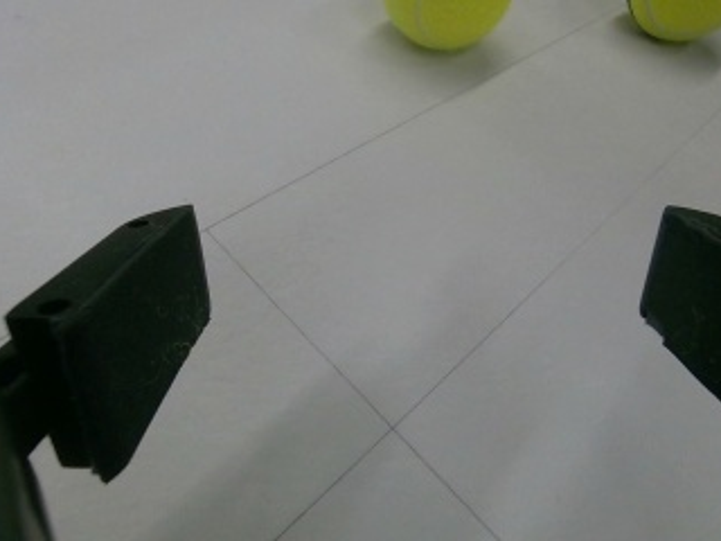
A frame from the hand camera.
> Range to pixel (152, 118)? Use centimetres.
20.5 centimetres
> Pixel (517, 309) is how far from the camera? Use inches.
6.4 inches
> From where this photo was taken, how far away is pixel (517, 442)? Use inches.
5.4 inches
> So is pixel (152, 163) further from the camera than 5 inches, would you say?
yes
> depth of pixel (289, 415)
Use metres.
0.137 metres
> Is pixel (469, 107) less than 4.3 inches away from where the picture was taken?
no
